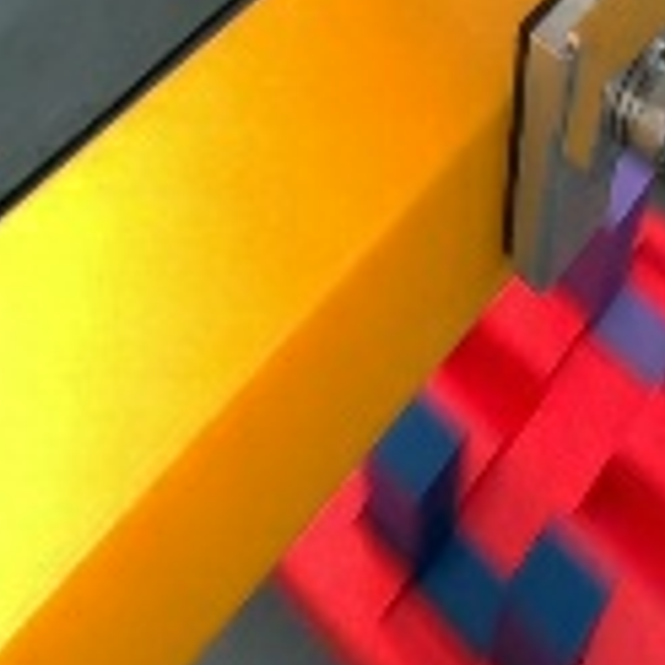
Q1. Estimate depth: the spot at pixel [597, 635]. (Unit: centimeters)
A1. ~34.4 centimeters

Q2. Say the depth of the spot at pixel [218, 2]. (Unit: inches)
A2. ~23.2 inches

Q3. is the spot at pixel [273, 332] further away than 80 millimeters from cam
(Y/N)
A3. Y

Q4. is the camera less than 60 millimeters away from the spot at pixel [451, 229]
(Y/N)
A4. N

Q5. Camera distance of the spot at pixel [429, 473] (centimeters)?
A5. ~32.1 centimeters

